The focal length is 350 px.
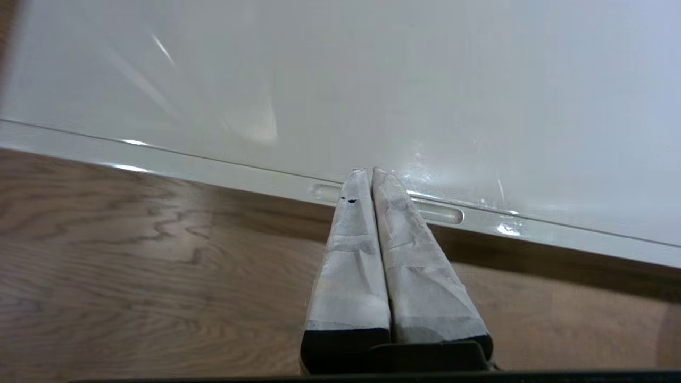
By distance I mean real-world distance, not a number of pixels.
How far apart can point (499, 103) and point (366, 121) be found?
11.9cm

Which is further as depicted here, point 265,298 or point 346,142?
point 265,298

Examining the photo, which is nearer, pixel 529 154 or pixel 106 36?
pixel 106 36

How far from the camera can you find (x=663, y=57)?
0.33 meters

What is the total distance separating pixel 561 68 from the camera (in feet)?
1.01

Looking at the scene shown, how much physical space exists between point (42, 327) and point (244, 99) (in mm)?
838

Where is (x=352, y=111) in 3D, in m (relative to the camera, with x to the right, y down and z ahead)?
(0.009, -0.068, 0.277)

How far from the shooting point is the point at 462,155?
0.946 feet

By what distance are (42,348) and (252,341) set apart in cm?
44.3

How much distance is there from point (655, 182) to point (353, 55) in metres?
0.29

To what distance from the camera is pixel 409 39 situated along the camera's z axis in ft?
0.95

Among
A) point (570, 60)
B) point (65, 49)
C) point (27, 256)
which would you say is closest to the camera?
point (65, 49)

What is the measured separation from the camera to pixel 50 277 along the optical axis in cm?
76.4

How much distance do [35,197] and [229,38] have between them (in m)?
0.80

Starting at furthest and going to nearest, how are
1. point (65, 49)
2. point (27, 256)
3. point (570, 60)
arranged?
1. point (27, 256)
2. point (570, 60)
3. point (65, 49)

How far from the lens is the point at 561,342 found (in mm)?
937

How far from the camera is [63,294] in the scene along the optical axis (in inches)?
30.09

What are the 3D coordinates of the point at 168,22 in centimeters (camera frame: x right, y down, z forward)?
(-13.0, -13.1, 25.9)

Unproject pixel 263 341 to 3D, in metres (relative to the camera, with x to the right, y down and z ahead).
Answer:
(-0.184, 0.344, 0.822)

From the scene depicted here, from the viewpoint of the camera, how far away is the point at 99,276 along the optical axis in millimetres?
779

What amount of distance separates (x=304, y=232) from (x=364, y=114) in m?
0.61

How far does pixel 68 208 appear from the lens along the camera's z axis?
2.573 ft
